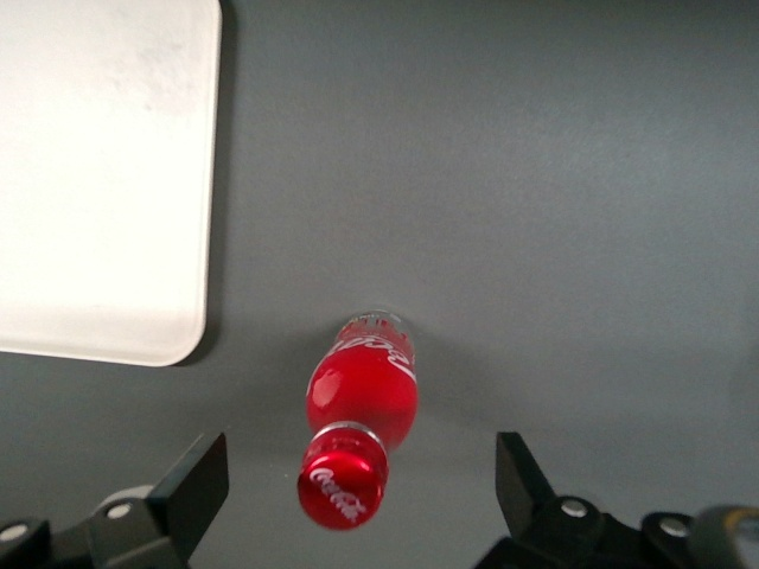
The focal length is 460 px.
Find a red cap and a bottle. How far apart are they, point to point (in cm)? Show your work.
Red cap: pixel (344, 471), depth ≈ 13.7 cm
Bottle: pixel (362, 385), depth ≈ 19.1 cm
Difference across the image ≈ 1.4 cm
Depth difference = 19.1 − 13.7 = 5.4 cm
Distance = √(difference across the image² + depth difference²) = √(1.4² + 5.4²) = 5.6 cm
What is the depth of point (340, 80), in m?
0.302
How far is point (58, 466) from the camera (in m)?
0.333
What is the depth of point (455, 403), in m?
0.324
